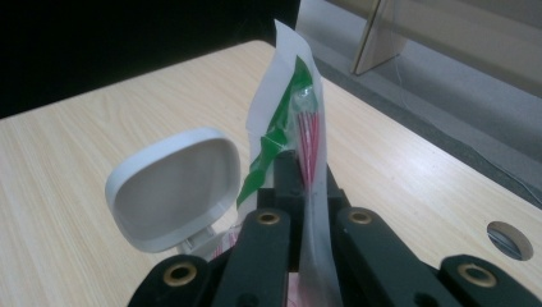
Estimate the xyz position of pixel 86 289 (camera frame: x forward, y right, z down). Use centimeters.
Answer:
(24.8, -16.6, 12.2)

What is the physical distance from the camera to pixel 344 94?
1.649 feet

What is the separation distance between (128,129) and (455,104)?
200.1 centimetres

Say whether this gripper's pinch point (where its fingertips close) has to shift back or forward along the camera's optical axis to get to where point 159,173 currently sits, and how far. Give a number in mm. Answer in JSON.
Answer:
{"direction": "forward", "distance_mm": 23}

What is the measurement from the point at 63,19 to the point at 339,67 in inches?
64.76

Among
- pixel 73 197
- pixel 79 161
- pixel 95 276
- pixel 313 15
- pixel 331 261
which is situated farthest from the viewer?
pixel 313 15

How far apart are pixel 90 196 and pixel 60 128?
133 mm

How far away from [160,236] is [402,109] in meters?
1.778

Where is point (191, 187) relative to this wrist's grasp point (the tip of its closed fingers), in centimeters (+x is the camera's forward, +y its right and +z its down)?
(4.9, -5.5, 1.3)

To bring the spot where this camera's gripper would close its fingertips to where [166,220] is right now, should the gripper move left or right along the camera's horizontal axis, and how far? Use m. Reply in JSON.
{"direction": "left", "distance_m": 0.070}

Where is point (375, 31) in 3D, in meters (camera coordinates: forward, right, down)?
(1.642, 0.621, -0.726)

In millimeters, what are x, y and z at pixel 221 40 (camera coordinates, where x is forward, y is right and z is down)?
(1156, -203, -472)

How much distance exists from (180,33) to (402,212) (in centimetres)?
90.9

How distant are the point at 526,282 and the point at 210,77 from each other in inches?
19.93

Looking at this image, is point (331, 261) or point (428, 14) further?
point (428, 14)

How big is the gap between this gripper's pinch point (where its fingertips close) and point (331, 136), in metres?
0.322

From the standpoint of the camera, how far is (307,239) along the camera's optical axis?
0.076 m

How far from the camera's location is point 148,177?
13.2cm

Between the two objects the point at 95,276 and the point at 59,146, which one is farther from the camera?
the point at 59,146

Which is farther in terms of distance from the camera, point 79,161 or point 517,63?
point 517,63

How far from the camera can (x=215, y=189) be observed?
179 mm

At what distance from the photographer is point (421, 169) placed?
15.48 inches

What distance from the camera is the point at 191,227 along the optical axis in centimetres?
18.1

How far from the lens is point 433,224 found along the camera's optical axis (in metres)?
0.333

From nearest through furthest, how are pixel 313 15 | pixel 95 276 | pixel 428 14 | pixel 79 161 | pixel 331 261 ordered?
pixel 331 261, pixel 95 276, pixel 79 161, pixel 428 14, pixel 313 15

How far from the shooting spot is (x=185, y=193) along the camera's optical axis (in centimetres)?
16.2

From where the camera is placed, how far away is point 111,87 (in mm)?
444
